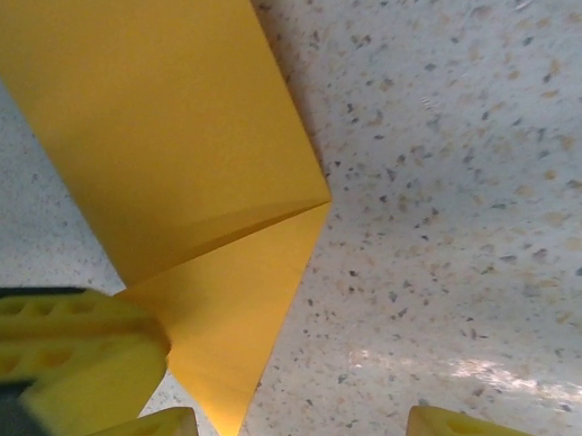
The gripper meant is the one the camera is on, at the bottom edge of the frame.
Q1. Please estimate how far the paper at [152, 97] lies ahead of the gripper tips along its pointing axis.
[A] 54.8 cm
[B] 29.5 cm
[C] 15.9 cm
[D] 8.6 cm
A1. D

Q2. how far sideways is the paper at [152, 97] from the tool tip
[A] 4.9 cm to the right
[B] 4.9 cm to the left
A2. B

